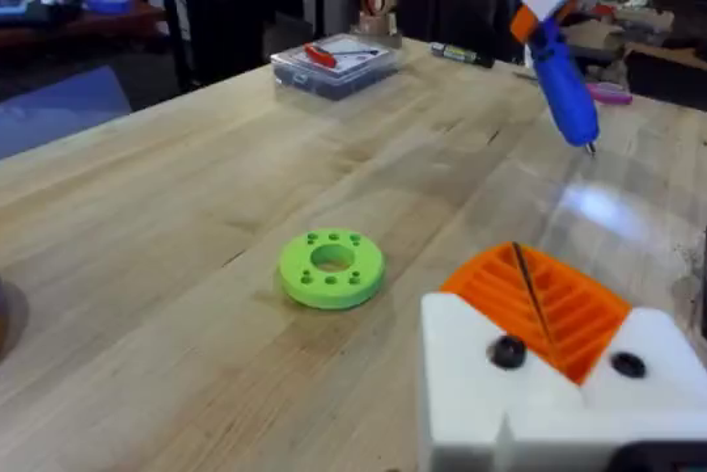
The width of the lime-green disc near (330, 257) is 9 cm.
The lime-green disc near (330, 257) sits 43 cm from the camera.
